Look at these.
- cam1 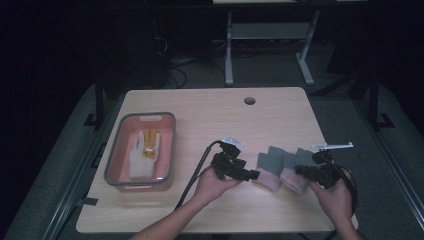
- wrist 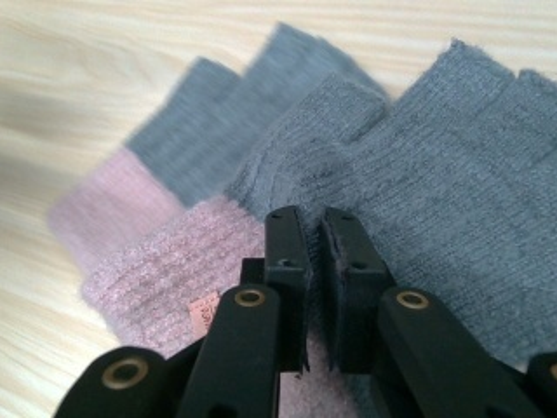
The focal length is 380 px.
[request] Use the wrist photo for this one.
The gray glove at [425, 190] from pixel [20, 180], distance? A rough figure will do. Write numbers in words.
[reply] twenty-one centimetres
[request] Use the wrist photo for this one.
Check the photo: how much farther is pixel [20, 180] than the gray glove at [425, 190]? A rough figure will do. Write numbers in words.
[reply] six centimetres
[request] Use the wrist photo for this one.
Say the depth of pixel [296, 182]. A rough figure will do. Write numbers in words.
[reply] sixteen centimetres
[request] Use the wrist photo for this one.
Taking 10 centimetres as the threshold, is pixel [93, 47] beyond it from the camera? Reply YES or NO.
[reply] YES
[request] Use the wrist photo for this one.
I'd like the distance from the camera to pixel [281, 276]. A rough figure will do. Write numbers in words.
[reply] eight centimetres
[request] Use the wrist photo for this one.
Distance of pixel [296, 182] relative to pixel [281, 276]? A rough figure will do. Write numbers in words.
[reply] eight centimetres
